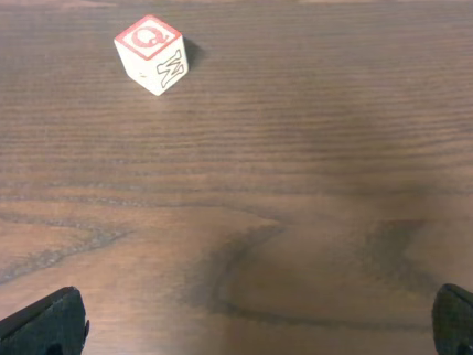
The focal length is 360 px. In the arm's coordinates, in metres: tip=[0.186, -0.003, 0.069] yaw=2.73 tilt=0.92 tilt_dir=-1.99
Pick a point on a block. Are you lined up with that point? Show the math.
Block: at (150, 42)
Spot straight below the gripper: (251, 340)
Error right in the picture ≈ -0.063 m
Error up in the picture ≈ 0.158 m
Picture right, in the arm's axes = (cos(yaw), sin(yaw)) = (cos(2.73), sin(2.73)) = (-0.916, 0.400)
Picture up, in the arm's axes = (-sin(yaw), cos(yaw)) = (-0.400, -0.916)
Move = error right × picture right + error up × picture up = -0.063 × (-0.916, 0.400) + 0.158 × (-0.400, -0.916) = (-0.005, -0.170) m
Goal = tip + move = (0.186, -0.003) + (-0.005, -0.170) = (0.181, -0.173) m
Distance to move = √((-0.005)² + (-0.170)²) = 0.170 m
Lined up (within 0.02 m)? 0.170 ≥ 0.02, so no
